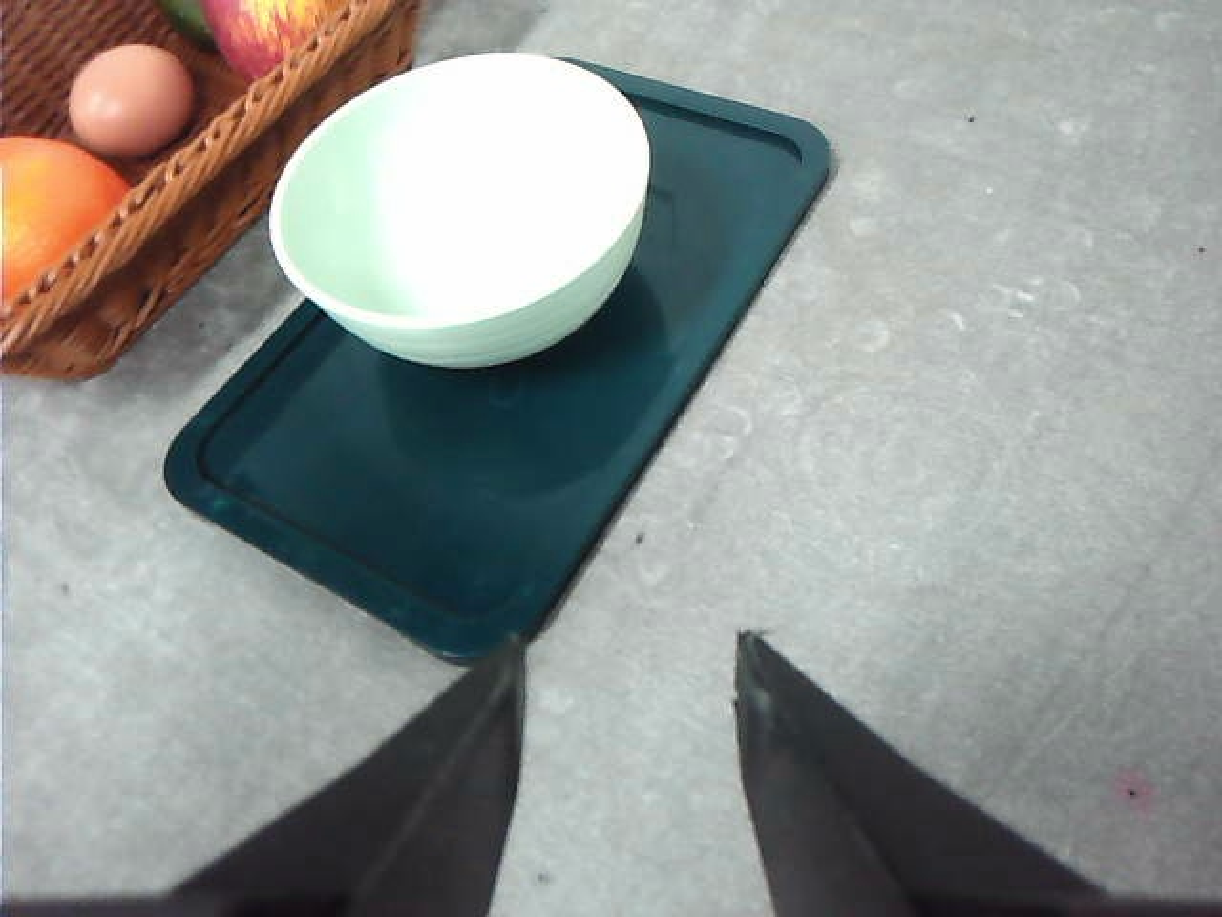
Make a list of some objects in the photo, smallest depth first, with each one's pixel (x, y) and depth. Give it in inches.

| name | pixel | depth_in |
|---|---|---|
| dark green tray | [455, 509] | 11.9 |
| orange fruit | [54, 193] | 12.8 |
| brown wicker basket | [188, 203] | 13.6 |
| light green bowl | [476, 211] | 14.0 |
| brown egg | [130, 100] | 15.1 |

